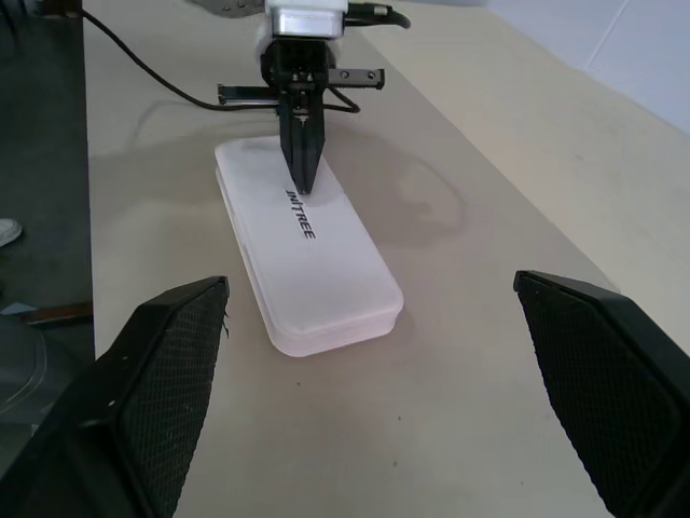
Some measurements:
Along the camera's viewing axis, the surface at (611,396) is 6.8 centimetres out.
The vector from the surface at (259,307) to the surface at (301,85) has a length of 14.4 centimetres.
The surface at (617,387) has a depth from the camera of 6.6 centimetres.
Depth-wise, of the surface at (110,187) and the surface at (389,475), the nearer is the surface at (389,475).
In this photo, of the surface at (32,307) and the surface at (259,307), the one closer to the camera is the surface at (259,307).
